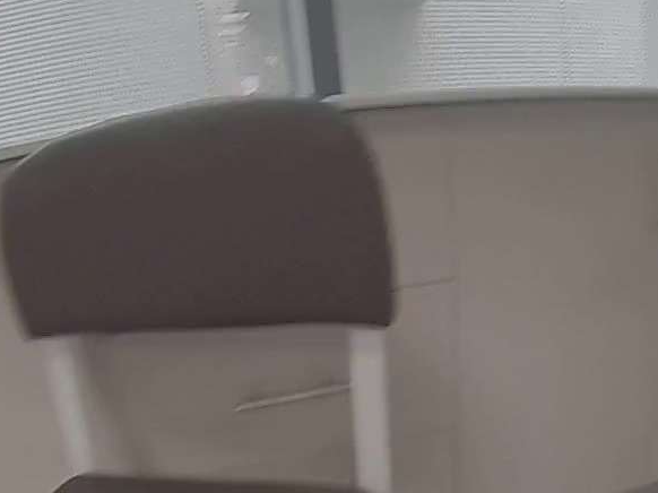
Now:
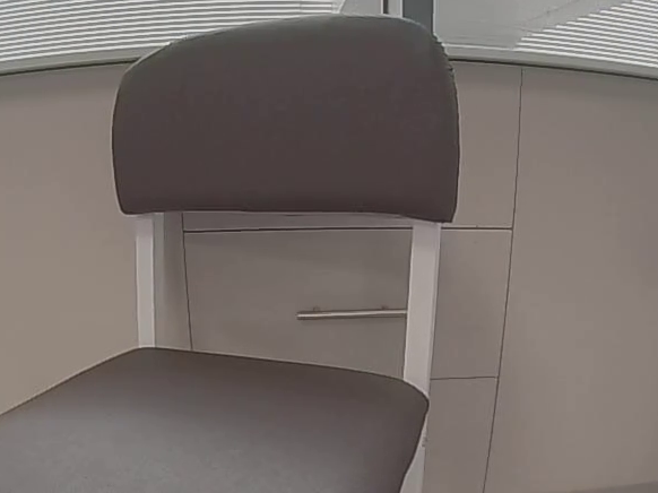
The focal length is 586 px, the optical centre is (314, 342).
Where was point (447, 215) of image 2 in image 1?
[388, 318]
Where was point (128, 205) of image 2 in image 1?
[35, 331]
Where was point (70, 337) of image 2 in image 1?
[4, 457]
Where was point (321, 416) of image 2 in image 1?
out of view
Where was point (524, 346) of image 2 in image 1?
[480, 391]
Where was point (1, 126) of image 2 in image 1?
out of view
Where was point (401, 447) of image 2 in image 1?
out of view
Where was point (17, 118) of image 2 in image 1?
out of view
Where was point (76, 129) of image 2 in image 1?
out of view
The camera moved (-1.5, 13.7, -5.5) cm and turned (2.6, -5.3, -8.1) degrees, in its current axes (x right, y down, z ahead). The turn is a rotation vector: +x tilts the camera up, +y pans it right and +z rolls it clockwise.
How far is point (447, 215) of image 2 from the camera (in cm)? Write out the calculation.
In image 1: (388, 318)
Lens distortion: small
With the camera's turn undone = (388, 318) rotated by (-2.6, 5.3, 8.1) degrees = (444, 359)
Disparity in y = 359 − 215 = 144 px
Pixels from centre = 359 − 342 = 17 px
Depth = (focal length × move down − pixels from centre × move ahead) / disparity = (586 × 13.7 − 17 × (-5.5)) / 144 = (8028.2 − (-93.5)) / 144 = 8121.7 / 144 = 56.4 cm
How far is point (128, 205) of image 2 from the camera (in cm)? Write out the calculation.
In image 1: (35, 331)
Lens distortion: too large to triangulate
Depth by eye ≈ 65.3 cm
